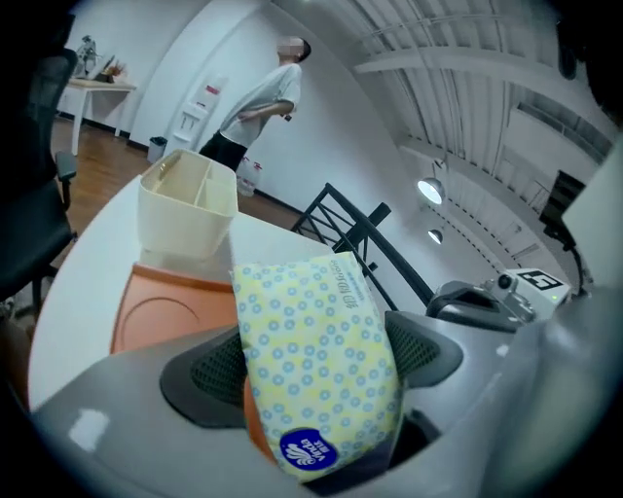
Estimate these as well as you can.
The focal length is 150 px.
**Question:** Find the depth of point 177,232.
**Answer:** 170 mm

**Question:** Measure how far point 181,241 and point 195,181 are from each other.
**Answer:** 169 mm

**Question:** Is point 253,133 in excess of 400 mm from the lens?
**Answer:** yes

